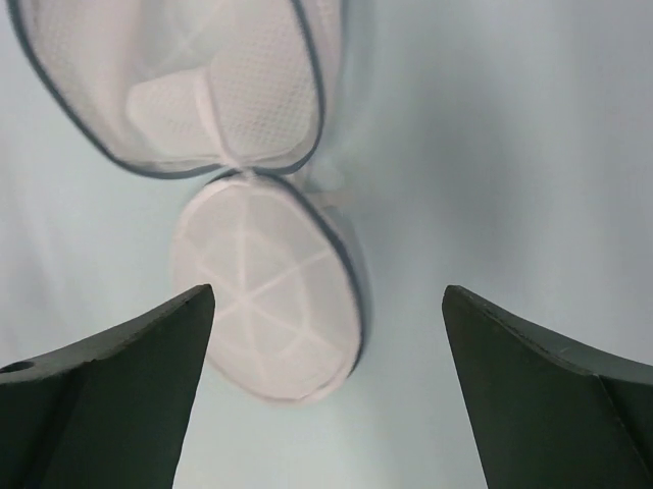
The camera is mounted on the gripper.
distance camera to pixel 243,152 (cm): 26.8
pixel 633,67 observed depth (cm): 17.1
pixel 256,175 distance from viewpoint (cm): 25.7
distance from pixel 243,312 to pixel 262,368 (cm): 4.6
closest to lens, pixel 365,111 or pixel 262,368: pixel 365,111
